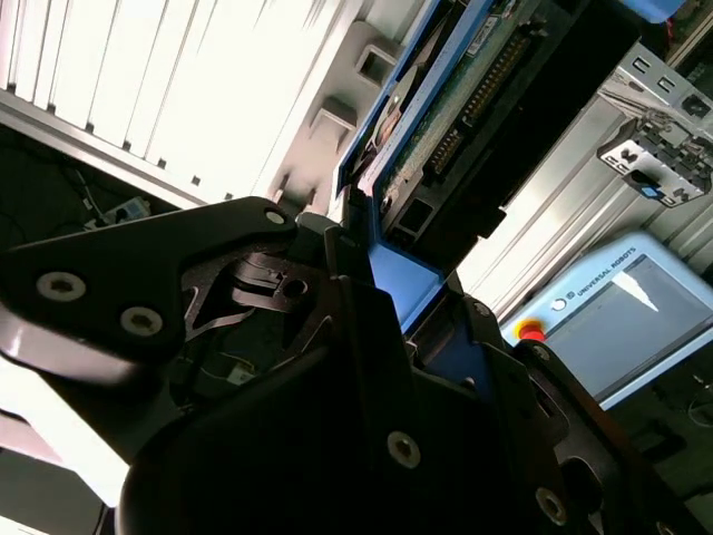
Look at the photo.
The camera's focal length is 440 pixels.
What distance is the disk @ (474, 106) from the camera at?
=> 12.0 centimetres.
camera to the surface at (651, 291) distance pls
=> 52.8 centimetres.
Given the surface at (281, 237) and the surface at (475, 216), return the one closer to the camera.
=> The surface at (281, 237).
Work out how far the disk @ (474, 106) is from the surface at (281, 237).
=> 6.4 centimetres.
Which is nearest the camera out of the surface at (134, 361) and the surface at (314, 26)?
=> The surface at (134, 361).
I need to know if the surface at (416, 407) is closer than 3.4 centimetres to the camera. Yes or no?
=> No.
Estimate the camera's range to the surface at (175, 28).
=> 41.5 centimetres.
